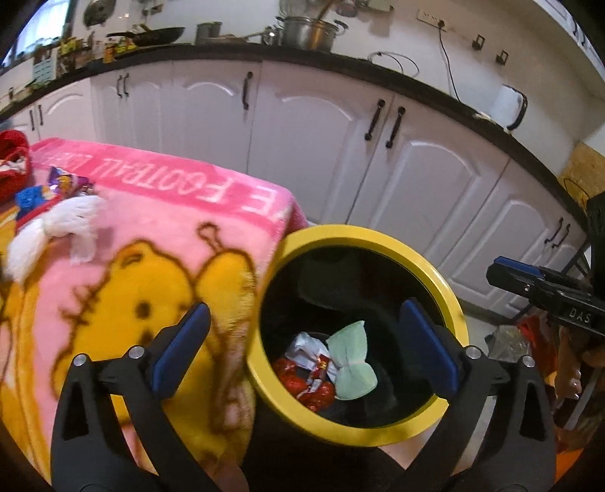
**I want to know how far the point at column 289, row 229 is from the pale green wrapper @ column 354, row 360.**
My estimate is 23.3 centimeters.

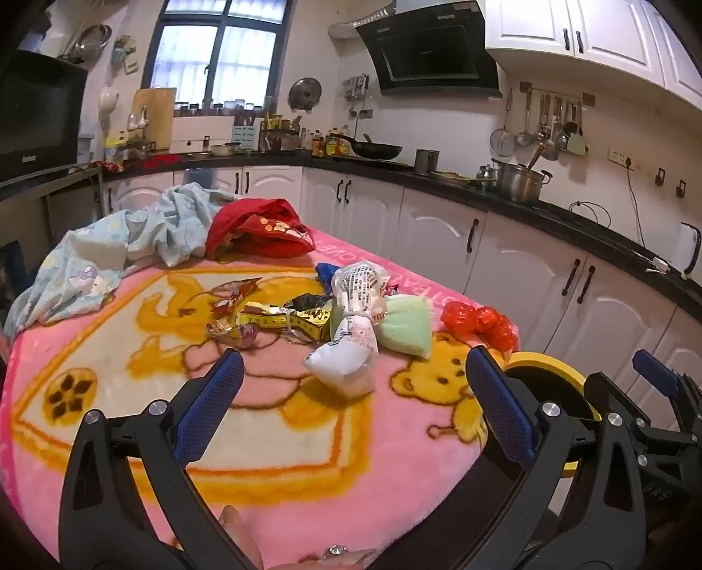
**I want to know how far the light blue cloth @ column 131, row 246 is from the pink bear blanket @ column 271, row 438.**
My estimate is 45.2 centimeters.

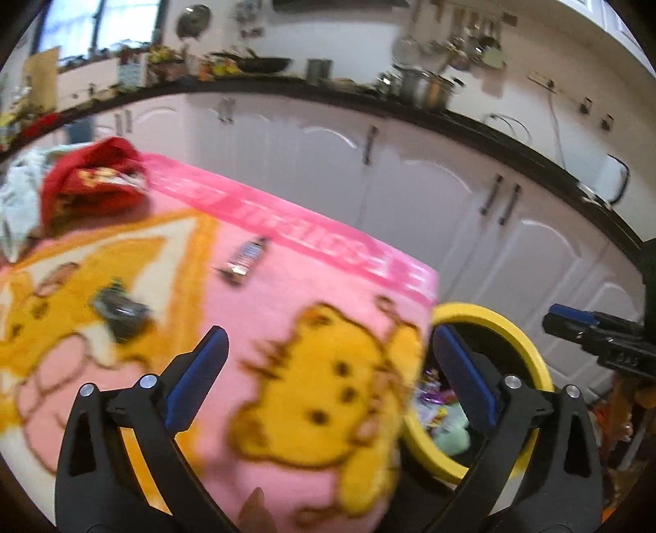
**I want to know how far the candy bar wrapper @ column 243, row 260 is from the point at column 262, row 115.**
My estimate is 89.1 centimeters.

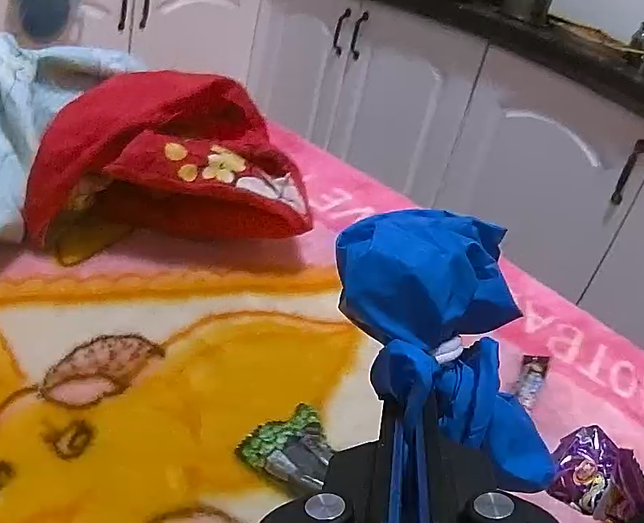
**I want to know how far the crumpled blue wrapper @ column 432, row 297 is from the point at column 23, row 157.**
My estimate is 35.8 centimeters.

